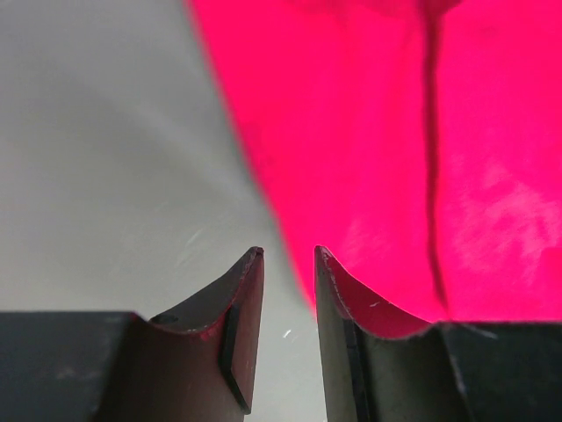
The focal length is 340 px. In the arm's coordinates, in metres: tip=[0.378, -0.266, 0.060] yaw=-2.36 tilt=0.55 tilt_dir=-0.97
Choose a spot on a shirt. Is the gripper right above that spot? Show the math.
Shirt: pixel (395, 132)
Where the gripper would land: (281, 228)
Error right in the image ≈ 0.056 m
Error up in the image ≈ 0.049 m
Image right, in the arm's axes = (cos(yaw), sin(yaw)) = (cos(-2.36), sin(-2.36)) = (-0.710, -0.704)
Image up, in the arm's axes = (-sin(yaw), cos(yaw)) = (0.704, -0.710)
Move = error right × image right + error up × image up = 0.056 × (-0.710, -0.704) + 0.049 × (0.704, -0.710) = (-0.005, -0.074) m
Target = tip + move = (0.378, -0.266) + (-0.005, -0.074) = (0.373, -0.340) m
Distance to move = √((-0.005)² + (-0.074)²) = 0.074 m
Lined up (within 0.02 m)? 0.074 ≥ 0.02, so no
